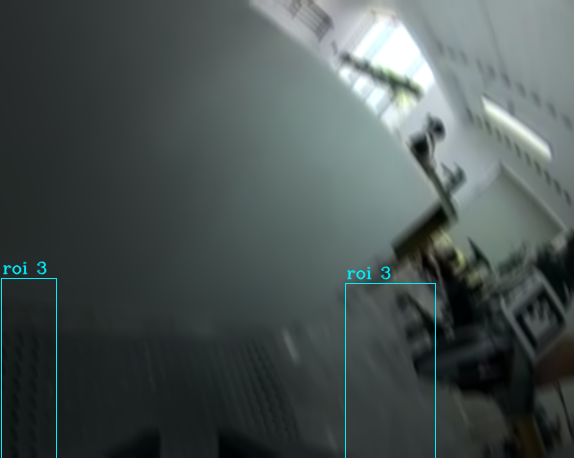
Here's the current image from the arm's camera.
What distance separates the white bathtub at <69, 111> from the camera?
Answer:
22.9 cm
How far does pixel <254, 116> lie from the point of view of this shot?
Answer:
34.9 cm
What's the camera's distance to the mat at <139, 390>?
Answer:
37.4 cm
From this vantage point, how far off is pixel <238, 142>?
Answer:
36.2 cm
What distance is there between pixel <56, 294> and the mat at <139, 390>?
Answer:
25.2 cm
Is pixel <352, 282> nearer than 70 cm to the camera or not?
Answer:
no
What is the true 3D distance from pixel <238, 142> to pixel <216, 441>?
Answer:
53.8 cm
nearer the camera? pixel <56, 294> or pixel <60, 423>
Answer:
pixel <60, 423>
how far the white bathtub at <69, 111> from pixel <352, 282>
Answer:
167.1 cm
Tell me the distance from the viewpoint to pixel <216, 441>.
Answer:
40.2 cm
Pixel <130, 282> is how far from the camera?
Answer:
43.1 cm
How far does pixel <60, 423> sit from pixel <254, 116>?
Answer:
54.6 cm
